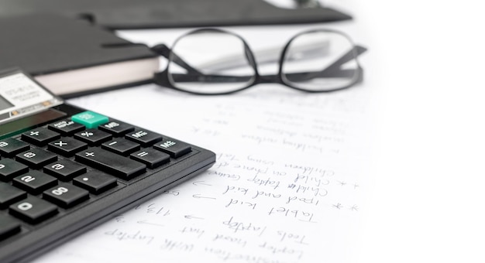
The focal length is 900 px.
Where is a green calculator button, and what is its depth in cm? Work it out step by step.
Position in the image: (90, 119)
Opposite edges: (70, 117), (108, 121)
Apparent span = √((108 - 70)² + (121 - 117)²) = 38 px
True span ≈ 1.8 cm
Depth = focal length · true span / apparent span = 900 · 1.8 / 38 = 42.6 cm
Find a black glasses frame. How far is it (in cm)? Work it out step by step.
Position in the image: (251, 59)
Opposite edges: (155, 74), (359, 65)
Apparent span = √((359 - 155)² + (74 - 65)²) = 204 px
True span ≈ 12.3 cm
Depth = focal length · true span / apparent span = 900 · 12.3 / 204 = 54.3 cm
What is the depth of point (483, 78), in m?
0.58
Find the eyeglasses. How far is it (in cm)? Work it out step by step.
Position in the image: (240, 67)
Opposite edges: (155, 75), (358, 63)
Apparent span = √((358 - 155)² + (75 - 63)²) = 203 px
True span ≈ 13.0 cm
Depth = focal length · true span / apparent span = 900 · 13.0 / 203 = 57.6 cm
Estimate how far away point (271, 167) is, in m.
0.43
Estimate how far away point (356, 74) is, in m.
0.56
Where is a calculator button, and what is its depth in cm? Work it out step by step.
Position in the image: (111, 162)
Opposite edges: (77, 153), (144, 172)
Apparent span = √((144 - 77)² + (172 - 153)²) = 70 px
True span ≈ 3.1 cm
Depth = focal length · true span / apparent span = 900 · 3.1 / 70 = 39.9 cm
